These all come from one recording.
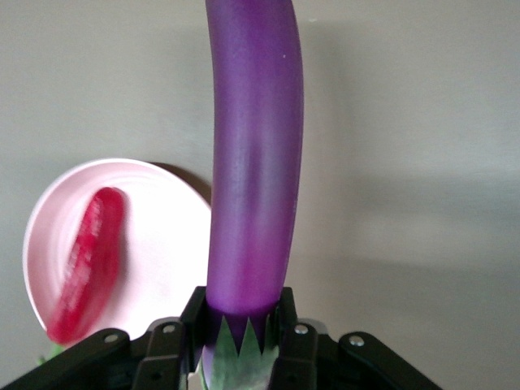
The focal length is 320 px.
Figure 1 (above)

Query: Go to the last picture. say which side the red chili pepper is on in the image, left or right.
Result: Left.
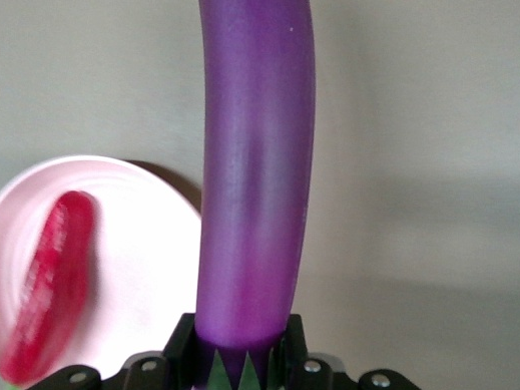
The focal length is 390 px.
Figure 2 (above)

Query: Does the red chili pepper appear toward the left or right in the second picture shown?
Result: Left.
